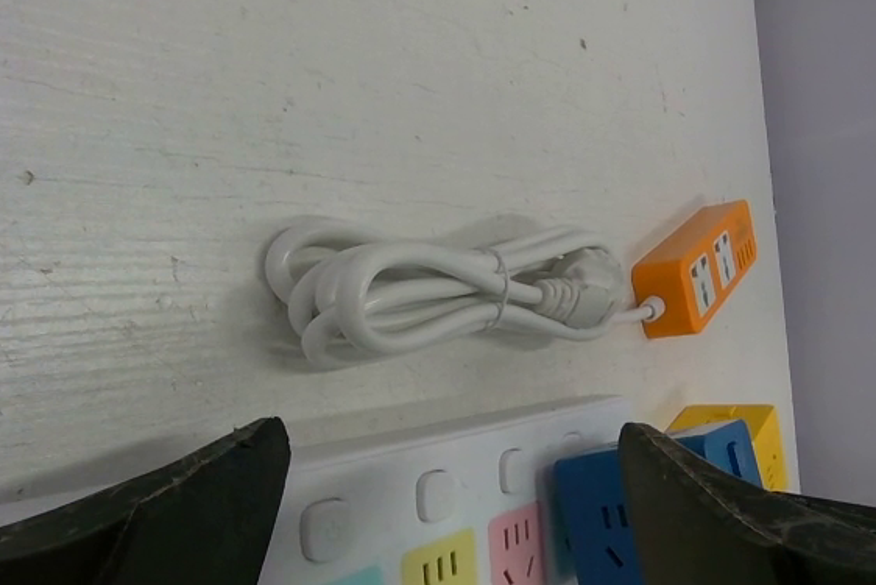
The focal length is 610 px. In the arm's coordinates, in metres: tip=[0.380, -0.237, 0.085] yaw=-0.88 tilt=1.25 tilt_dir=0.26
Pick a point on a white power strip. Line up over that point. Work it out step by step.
White power strip: pixel (429, 532)
Where the gripper would land: (338, 438)
Offset right in the picture ≈ 0.033 m
Offset up in the picture ≈ -0.028 m
Picture right, in the arm's axes = (cos(yaw), sin(yaw)) = (cos(-0.88), sin(-0.88)) = (0.637, -0.771)
Picture up, in the arm's axes = (-sin(yaw), cos(yaw)) = (0.771, 0.637)
Move = offset right × picture right + offset up × picture up = 0.033 × (0.637, -0.771) + (-0.028) × (0.771, 0.637) = (-0.001, -0.043) m
Target = tip + move = (0.380, -0.237) + (-0.001, -0.043) = (0.379, -0.280) m
Distance to move = √((-0.001)² + (-0.043)²) = 0.043 m
Lined up to begin with (within 0.02 m)? 0.043 ≥ 0.02, so no
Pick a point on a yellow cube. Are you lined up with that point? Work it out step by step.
Yellow cube: pixel (761, 415)
Where the gripper would land: (338, 438)
Offset right in the picture ≈ 0.302 m
Offset up in the picture ≈ 0.024 m
Picture right, in the arm's axes = (cos(yaw), sin(yaw)) = (cos(-0.88), sin(-0.88)) = (0.637, -0.771)
Picture up, in the arm's axes = (-sin(yaw), cos(yaw)) = (0.771, 0.637)
Move = offset right × picture right + offset up × picture up = 0.302 × (0.637, -0.771) + 0.024 × (0.771, 0.637) = (0.211, -0.218) m
Target = tip + move = (0.380, -0.237) + (0.211, -0.218) = (0.591, -0.455) m
Distance to move = √(0.211² + (-0.218)²) = 0.303 m
Lined up (within 0.02 m)? 0.303 ≥ 0.02, so no
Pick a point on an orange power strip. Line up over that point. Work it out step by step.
Orange power strip: pixel (703, 259)
Where the gripper would land: (338, 438)
Offset right in the picture ≈ 0.266 m
Offset up in the picture ≈ 0.120 m
Picture right, in the arm's axes = (cos(yaw), sin(yaw)) = (cos(-0.88), sin(-0.88)) = (0.637, -0.771)
Picture up, in the arm's axes = (-sin(yaw), cos(yaw)) = (0.771, 0.637)
Move = offset right × picture right + offset up × picture up = 0.266 × (0.637, -0.771) + 0.120 × (0.771, 0.637) = (0.262, -0.129) m
Target = tip + move = (0.380, -0.237) + (0.262, -0.129) = (0.642, -0.366) m
Distance to move = √(0.262² + (-0.129)²) = 0.292 m
Lined up to begin with (within 0.02 m)? 0.292 ≥ 0.02, so no
